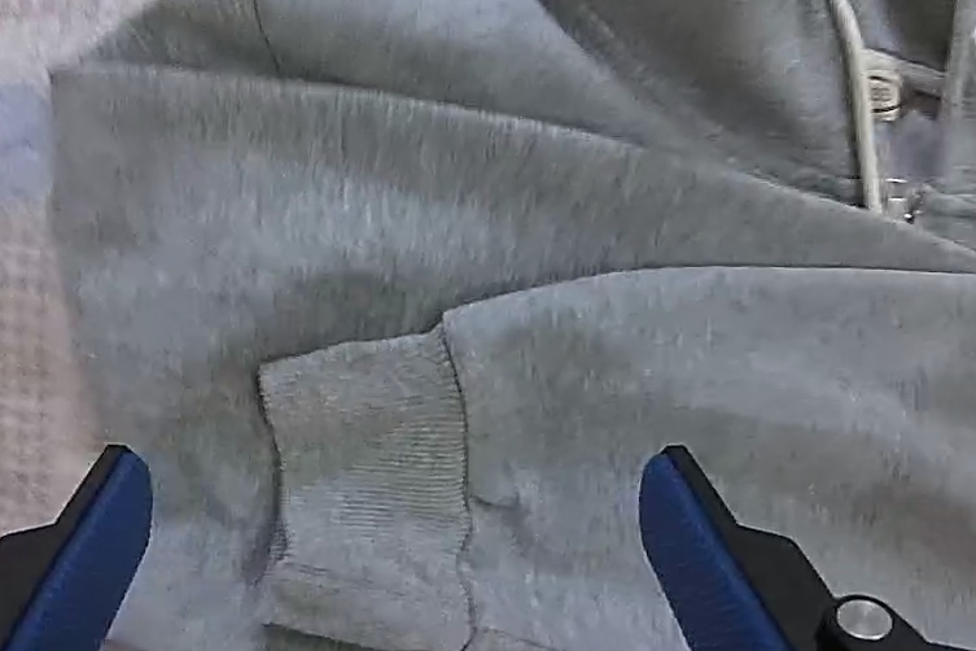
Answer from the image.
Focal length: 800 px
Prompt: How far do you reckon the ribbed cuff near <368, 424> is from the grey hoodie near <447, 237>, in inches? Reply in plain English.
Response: The segment joining the ribbed cuff near <368, 424> and the grey hoodie near <447, 237> has a length of 2.2 inches.

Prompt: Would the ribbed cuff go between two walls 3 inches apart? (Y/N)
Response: Y

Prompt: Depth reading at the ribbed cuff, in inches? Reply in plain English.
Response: From where the picture was taken, the ribbed cuff is about 8.5 inches away.

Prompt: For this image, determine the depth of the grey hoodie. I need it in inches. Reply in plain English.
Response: The estimated depth of the grey hoodie from the camera is 8.6 inches.

